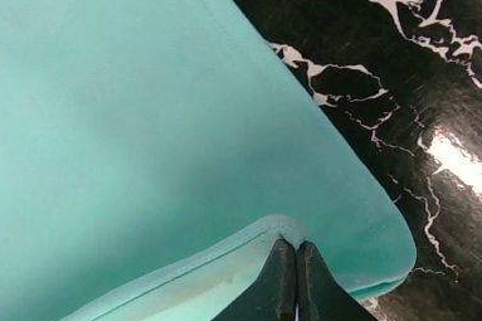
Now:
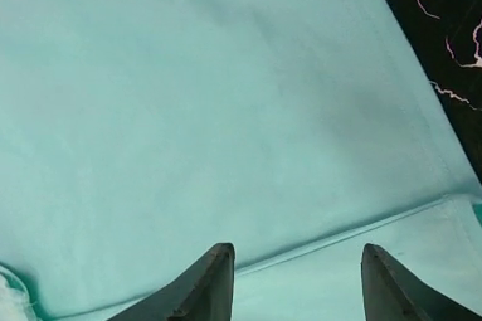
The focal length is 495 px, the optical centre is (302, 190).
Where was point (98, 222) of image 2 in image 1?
out of view
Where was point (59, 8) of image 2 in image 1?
out of view
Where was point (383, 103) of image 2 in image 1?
out of view
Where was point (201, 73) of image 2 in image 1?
out of view
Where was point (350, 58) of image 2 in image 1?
out of view
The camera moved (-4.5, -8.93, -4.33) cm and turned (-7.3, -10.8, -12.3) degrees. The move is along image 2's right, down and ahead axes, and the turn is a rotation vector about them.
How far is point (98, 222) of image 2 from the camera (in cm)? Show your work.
Match in image 1: out of view, so can't triangulate
Depth by eye ≈ 34.9 cm
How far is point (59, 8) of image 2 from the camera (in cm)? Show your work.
Match in image 1: out of view, so can't triangulate
Depth by eye ≈ 30.3 cm
